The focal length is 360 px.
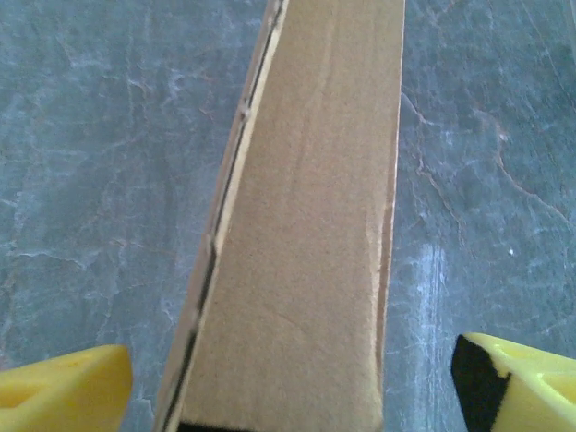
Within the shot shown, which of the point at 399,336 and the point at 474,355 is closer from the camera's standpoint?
the point at 474,355

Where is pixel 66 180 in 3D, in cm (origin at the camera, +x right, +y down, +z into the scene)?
(-14.0, -2.3, 22.8)

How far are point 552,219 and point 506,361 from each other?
24.2 cm

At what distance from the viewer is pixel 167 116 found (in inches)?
10.07

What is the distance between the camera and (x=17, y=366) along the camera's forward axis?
18.4cm

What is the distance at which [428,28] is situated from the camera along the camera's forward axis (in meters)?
0.327

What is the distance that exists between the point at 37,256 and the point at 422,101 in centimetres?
29.0

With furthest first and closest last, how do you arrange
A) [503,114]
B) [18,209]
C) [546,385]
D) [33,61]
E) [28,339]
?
1. [503,114]
2. [33,61]
3. [18,209]
4. [28,339]
5. [546,385]

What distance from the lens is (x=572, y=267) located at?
246 mm

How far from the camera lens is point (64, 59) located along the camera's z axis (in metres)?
0.265

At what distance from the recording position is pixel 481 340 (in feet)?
0.261

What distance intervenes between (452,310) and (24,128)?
0.989 feet

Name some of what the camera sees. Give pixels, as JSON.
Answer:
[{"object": "box", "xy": [308, 237]}]

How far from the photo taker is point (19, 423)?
5.9 centimetres

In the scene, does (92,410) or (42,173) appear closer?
(92,410)

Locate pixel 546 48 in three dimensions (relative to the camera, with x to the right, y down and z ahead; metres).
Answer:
(0.239, -0.155, 0.336)

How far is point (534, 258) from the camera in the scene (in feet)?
0.805

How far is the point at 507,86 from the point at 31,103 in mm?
370
